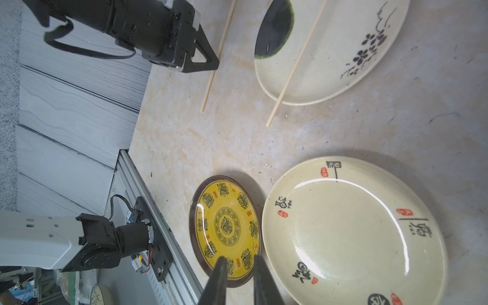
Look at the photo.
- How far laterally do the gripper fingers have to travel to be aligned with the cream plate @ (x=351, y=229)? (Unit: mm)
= right by 108
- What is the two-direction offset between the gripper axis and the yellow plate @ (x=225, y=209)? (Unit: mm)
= left by 27; down by 97
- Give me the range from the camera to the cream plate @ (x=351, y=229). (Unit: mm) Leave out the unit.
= 170
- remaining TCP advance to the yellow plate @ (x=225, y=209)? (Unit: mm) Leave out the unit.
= 150
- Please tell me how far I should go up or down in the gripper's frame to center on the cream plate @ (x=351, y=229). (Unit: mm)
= down by 44
